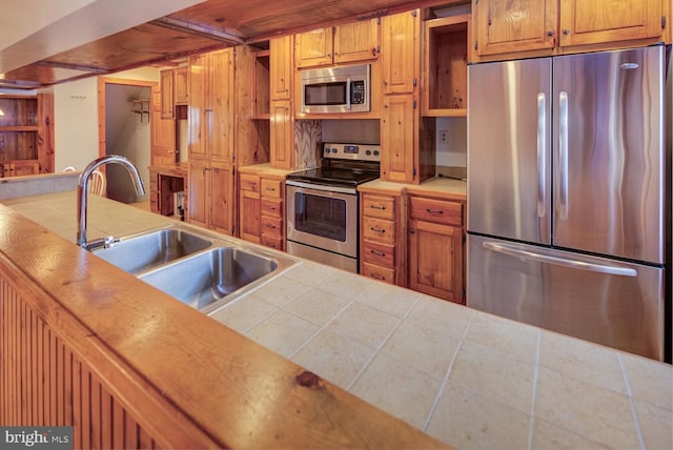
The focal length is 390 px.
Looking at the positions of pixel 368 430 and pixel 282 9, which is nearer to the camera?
pixel 368 430

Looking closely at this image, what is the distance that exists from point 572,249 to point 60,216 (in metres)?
2.96

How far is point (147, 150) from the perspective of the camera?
7.01m

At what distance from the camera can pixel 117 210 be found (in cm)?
242

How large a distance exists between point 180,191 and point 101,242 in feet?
13.3

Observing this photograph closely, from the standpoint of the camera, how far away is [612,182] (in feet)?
6.64

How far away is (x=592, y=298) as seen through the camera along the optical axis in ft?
7.04

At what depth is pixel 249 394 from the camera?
52 cm

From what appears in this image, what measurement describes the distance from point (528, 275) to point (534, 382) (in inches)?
65.9

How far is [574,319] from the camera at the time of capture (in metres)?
2.20

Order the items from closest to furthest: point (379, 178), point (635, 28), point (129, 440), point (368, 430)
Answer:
point (368, 430), point (129, 440), point (635, 28), point (379, 178)

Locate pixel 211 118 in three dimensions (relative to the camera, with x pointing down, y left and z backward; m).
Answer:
(-1.14, 1.33, -4.16)

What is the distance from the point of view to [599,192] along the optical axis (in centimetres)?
206

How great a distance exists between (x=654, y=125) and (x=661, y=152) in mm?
138

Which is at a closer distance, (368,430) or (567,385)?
(368,430)

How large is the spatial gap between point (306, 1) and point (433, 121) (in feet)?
8.01

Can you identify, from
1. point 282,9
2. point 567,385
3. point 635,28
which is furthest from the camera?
point 635,28

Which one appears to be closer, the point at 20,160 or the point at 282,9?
the point at 282,9

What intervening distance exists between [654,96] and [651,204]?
0.53m

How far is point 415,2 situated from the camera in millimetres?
1047

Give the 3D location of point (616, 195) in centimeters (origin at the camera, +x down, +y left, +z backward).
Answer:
(-16, -145, -202)

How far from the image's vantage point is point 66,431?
0.87 meters

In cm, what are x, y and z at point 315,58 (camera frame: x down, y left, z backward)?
(-148, 18, -346)
